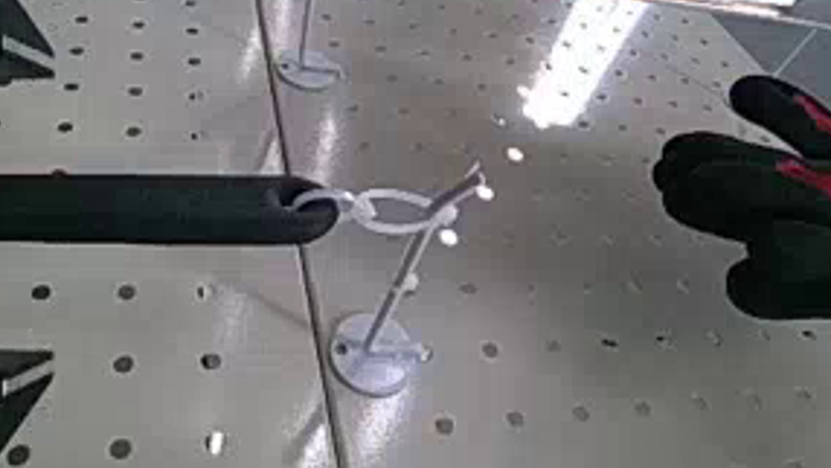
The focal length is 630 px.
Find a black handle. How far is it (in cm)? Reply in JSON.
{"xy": [169, 210], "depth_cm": 14.3}
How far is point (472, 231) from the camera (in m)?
0.294
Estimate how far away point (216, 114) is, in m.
0.305
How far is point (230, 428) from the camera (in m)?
0.205
